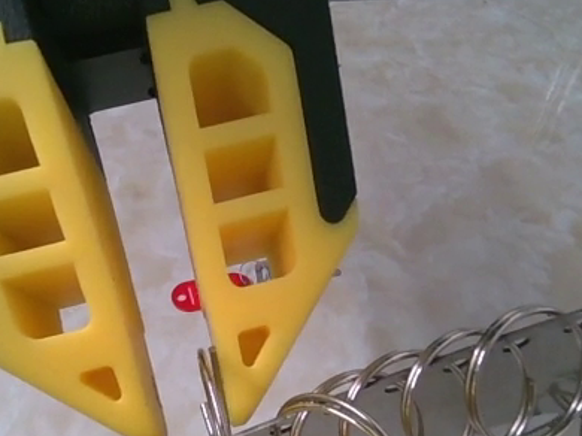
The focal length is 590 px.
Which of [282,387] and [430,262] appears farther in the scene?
[430,262]

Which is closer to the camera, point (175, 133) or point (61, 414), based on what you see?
point (175, 133)

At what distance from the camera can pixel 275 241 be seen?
0.098 m

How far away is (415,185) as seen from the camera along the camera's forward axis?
0.441m

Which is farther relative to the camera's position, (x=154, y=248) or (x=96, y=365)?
(x=154, y=248)

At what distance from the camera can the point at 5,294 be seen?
8.1 centimetres

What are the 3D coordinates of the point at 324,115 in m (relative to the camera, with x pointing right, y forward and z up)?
(0.005, 0.090, 0.015)

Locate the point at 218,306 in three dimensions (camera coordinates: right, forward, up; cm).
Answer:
(-1.1, 8.7, -1.3)

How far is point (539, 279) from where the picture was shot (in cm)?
38.4

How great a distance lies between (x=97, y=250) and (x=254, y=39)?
0.038 m

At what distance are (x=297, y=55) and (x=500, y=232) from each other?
13.96 inches

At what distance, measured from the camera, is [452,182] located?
1.462ft

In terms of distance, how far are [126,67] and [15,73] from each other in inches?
1.72

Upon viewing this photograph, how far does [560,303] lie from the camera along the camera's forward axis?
1.217 ft

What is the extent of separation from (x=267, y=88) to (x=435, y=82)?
0.479 m

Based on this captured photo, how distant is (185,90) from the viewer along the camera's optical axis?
3.33 inches

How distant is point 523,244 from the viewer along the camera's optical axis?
405mm

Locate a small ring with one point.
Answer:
(214, 406)
